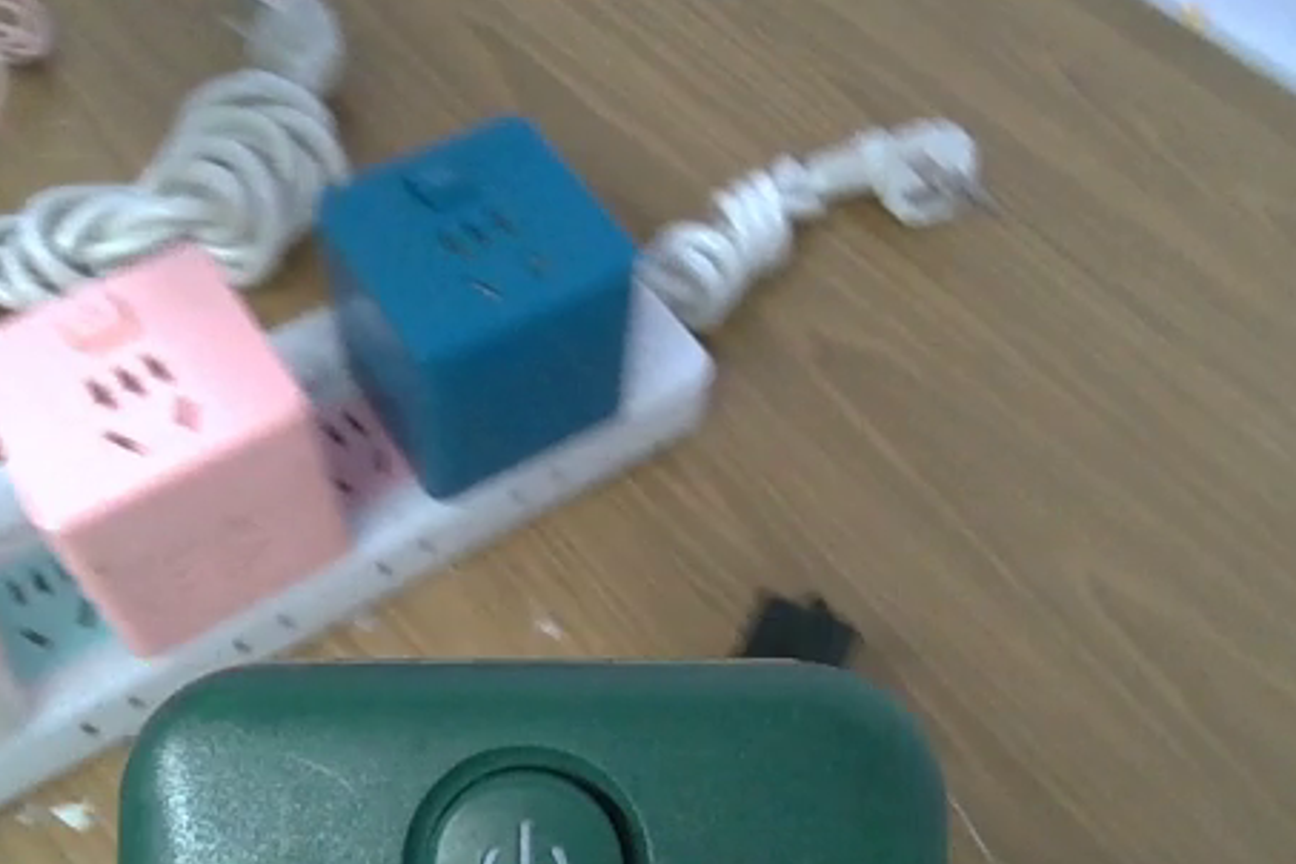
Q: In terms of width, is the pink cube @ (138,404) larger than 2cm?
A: yes
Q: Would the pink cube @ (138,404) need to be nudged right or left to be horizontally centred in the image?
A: right
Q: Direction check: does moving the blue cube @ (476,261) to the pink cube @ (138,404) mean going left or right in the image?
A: left
